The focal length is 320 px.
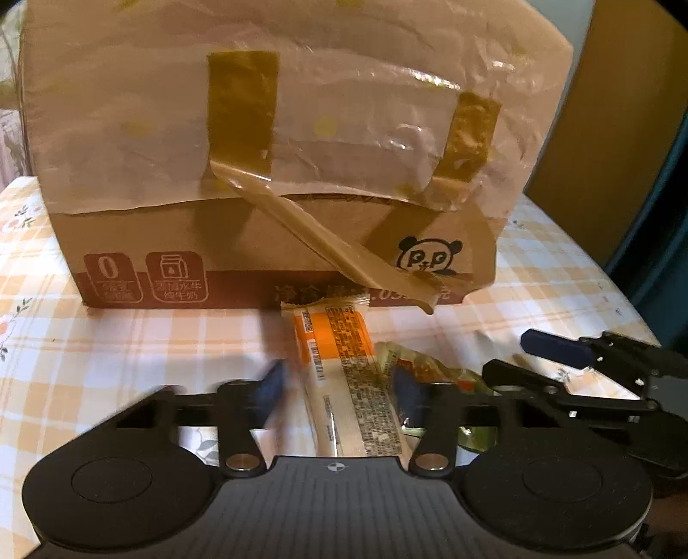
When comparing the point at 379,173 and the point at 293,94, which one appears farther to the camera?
the point at 379,173

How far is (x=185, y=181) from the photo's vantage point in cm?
13.2

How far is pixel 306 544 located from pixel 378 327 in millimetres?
185

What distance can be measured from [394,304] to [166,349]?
0.526 ft

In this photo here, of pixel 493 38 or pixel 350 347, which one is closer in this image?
pixel 493 38

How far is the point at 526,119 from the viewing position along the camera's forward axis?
138mm

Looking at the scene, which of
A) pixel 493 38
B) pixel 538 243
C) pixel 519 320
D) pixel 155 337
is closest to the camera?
pixel 493 38

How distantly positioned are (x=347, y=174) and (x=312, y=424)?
12.8cm

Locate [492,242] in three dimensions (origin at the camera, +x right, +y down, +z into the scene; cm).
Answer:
(11.1, -3.5, 20.6)

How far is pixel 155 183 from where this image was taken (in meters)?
0.129

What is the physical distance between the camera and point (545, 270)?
32.3 centimetres

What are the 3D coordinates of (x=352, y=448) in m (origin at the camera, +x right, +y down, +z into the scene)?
(0.007, 0.067, 0.125)

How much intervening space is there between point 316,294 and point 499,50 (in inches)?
7.03

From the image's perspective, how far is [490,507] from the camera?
4.3cm

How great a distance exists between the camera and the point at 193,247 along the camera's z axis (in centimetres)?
16.2

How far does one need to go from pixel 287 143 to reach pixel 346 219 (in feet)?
0.174

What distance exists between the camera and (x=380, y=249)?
0.187 m

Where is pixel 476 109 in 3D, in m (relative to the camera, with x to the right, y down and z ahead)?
(0.071, -0.091, 0.131)

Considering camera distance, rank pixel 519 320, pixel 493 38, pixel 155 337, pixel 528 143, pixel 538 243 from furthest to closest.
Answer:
pixel 538 243 → pixel 519 320 → pixel 155 337 → pixel 528 143 → pixel 493 38

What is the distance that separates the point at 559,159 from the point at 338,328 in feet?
2.393

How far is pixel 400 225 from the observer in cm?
17.8

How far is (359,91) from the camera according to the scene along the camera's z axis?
0.118m

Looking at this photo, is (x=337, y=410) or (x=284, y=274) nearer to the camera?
(x=337, y=410)
